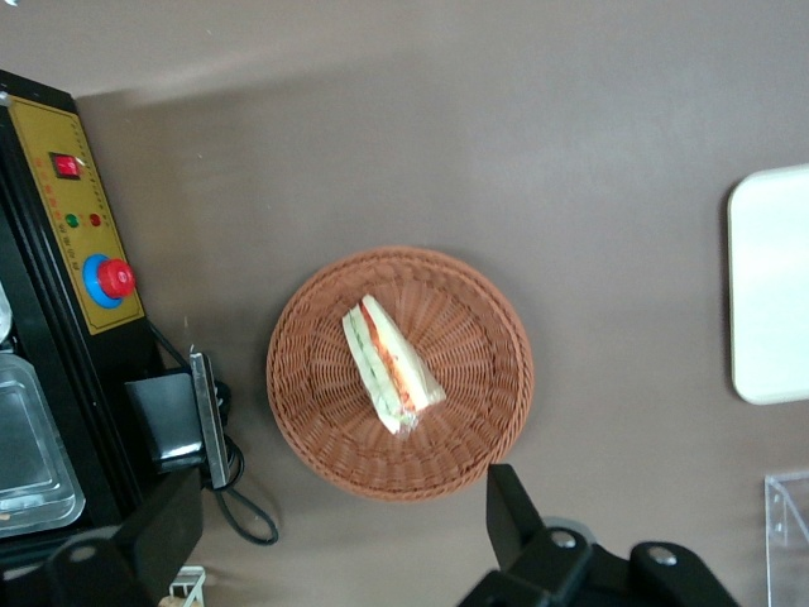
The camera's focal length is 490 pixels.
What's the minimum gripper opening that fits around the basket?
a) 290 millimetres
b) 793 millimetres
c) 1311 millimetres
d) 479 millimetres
a
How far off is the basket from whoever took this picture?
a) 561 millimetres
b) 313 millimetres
a
